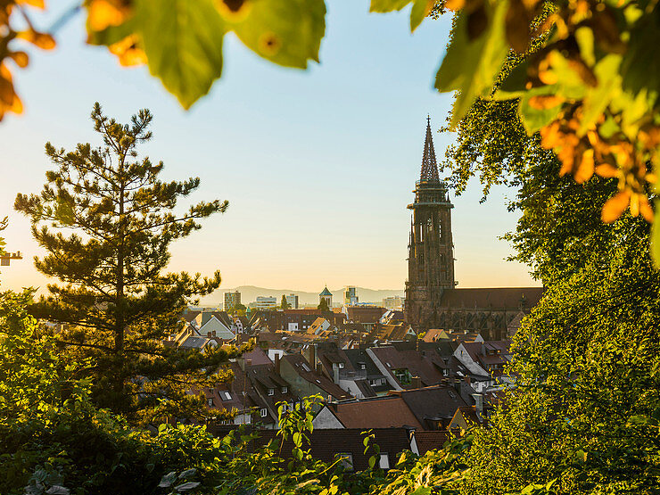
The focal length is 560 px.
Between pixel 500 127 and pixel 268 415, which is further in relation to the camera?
pixel 268 415

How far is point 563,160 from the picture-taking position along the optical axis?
153cm

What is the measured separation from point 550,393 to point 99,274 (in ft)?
54.8

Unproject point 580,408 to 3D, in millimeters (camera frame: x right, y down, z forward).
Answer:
(4558, 2935, 10225)

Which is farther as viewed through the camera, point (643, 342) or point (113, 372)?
point (113, 372)

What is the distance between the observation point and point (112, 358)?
65.8ft

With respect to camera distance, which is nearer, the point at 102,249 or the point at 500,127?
the point at 500,127

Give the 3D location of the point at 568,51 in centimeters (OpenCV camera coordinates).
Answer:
(43, -36, 99)

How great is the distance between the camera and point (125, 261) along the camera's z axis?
21585mm

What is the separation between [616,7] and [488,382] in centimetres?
5702

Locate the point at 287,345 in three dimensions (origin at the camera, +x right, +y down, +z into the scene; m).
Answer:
(-5.34, 12.33, 70.72)

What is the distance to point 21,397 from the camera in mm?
6092

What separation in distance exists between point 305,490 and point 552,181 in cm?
963

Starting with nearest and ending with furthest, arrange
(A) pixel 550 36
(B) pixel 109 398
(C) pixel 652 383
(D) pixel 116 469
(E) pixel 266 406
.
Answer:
(A) pixel 550 36
(D) pixel 116 469
(C) pixel 652 383
(B) pixel 109 398
(E) pixel 266 406

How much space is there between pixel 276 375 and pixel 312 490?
41.2m

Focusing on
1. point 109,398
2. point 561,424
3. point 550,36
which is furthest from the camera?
point 109,398

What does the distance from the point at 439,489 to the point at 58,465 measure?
3.02 metres

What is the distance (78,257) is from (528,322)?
1586 cm

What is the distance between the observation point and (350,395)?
1842 inches

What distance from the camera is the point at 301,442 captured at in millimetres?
4289

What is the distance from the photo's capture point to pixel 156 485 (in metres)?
4.76

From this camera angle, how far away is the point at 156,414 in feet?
65.8

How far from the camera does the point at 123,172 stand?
73.3 ft
